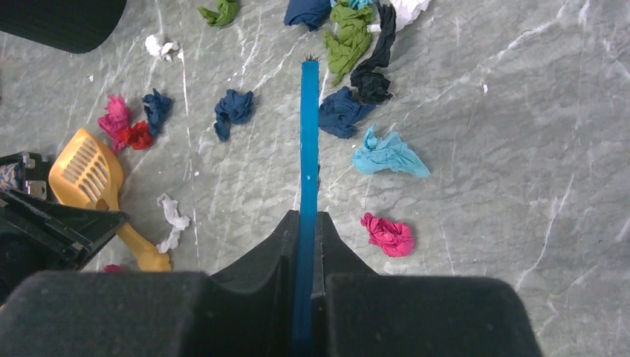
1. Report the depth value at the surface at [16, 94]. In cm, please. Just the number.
55.6
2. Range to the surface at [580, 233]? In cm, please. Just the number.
25.4
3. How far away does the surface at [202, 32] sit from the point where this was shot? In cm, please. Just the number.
41.1
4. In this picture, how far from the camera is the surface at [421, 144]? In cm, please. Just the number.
30.3
